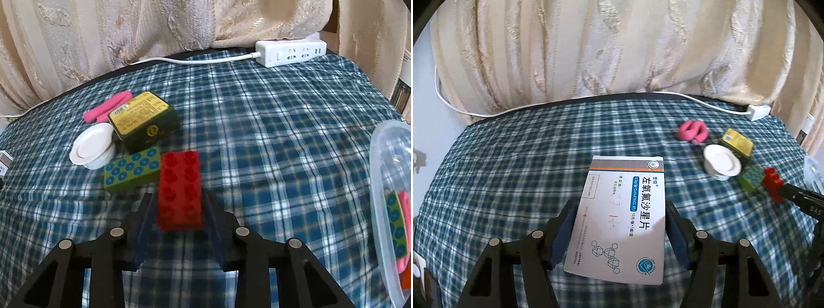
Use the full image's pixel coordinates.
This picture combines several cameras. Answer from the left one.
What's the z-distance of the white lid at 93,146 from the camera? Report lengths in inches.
7.6 in

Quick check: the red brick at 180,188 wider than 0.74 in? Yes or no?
yes

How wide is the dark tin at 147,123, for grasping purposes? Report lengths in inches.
2.5 in

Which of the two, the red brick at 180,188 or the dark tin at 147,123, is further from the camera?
the dark tin

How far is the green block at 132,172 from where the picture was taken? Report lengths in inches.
6.2 in

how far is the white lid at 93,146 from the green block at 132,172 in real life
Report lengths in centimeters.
7.3 cm

